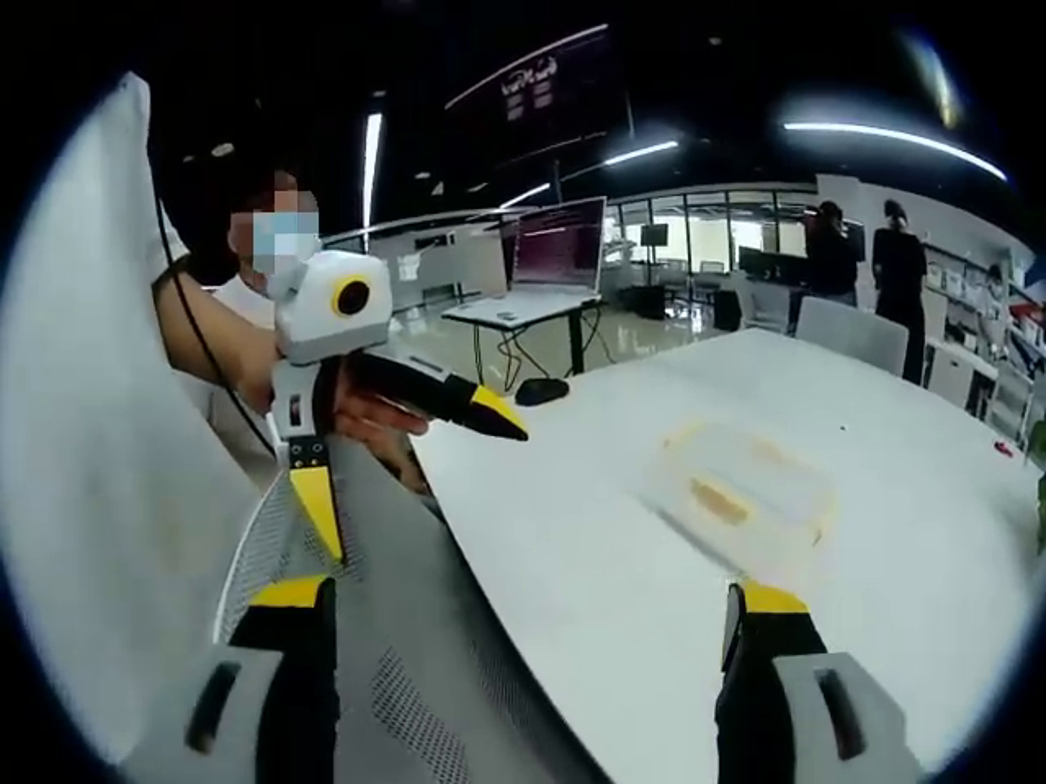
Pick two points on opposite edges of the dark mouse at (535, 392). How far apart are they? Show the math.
True span: about 9.4 cm
Endpoints: (517, 392), (567, 392)
Apparent span = 567 - 517 = 50 px
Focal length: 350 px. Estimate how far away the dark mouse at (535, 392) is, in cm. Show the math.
Depth = focal length * true span / apparent span = 350 * 9.4 / 50 = 65.8 cm
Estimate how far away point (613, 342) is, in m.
3.640
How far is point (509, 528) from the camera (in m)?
0.345
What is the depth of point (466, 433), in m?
0.547
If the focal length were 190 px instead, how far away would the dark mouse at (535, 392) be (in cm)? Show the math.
Depth = focal length * true span / apparent span = 190 * 9.4 / 50 = 35.7 cm
